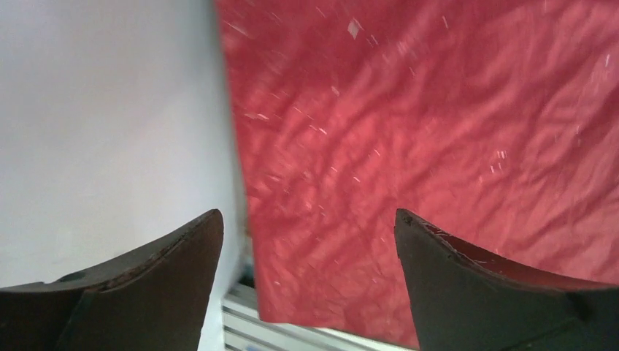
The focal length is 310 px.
Prompt: i need the depth for the paper seen at (409, 146)
(Unit: inches)
Response: 8.5 inches

Prompt: Relative to the spot at (331, 99), how far back does the ribbed edge strip seen at (291, 332) sit (inches)?
Response: 3.9 inches

Prompt: What is the distance between the camera and the spot at (241, 267) (inches)?
Response: 14.0 inches

